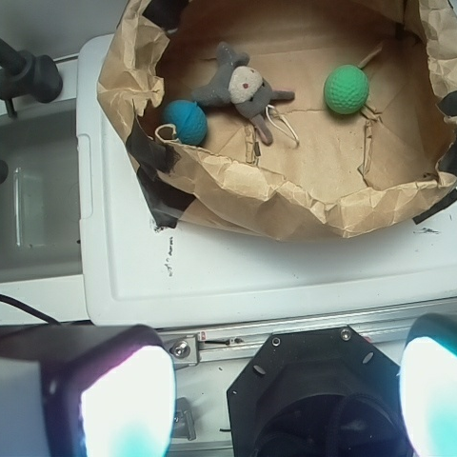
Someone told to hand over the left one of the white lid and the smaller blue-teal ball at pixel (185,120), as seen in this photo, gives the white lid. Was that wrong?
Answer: yes
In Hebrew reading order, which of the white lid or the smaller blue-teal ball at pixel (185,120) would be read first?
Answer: the white lid
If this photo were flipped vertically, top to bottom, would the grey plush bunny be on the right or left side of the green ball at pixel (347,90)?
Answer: left
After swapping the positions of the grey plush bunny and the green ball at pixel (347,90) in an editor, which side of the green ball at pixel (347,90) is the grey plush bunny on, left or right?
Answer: right
